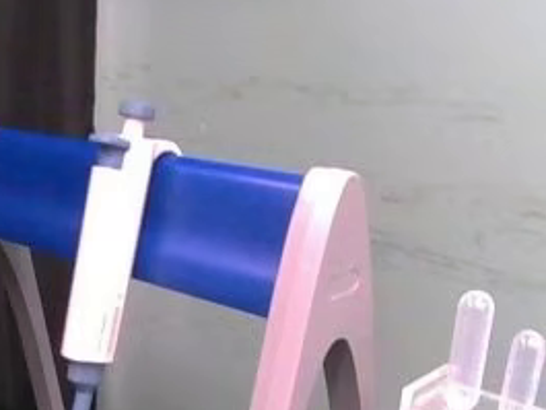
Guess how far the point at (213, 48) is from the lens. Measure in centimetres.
89.3 centimetres
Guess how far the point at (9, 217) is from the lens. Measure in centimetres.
50.2 centimetres
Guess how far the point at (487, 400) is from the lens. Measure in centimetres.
36.3 centimetres
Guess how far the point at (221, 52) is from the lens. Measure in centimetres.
88.8 centimetres
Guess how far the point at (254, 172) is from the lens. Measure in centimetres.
41.2 centimetres
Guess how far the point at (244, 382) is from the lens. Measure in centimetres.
95.4 centimetres
